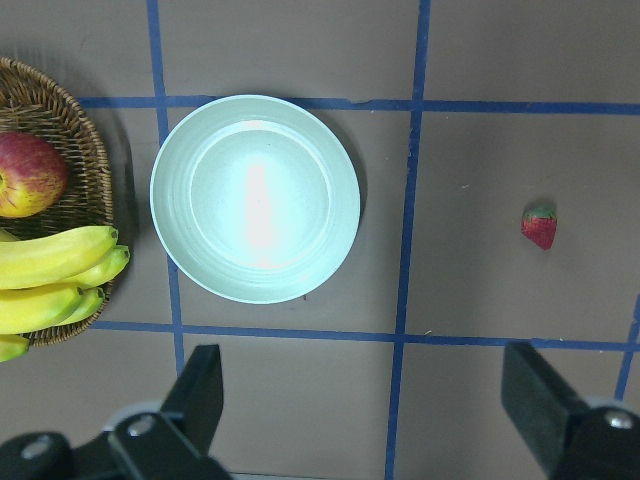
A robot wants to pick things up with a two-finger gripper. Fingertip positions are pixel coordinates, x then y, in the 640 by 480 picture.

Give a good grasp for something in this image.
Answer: [[508, 225], [558, 226]]

